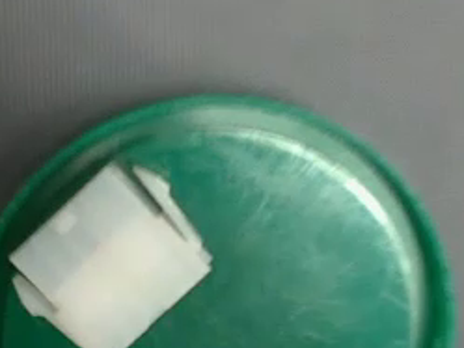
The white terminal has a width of 2.8 cm.
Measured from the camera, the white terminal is 18.7 cm away.
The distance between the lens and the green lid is 20.4 cm.
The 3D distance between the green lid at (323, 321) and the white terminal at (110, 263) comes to 4.2 cm.
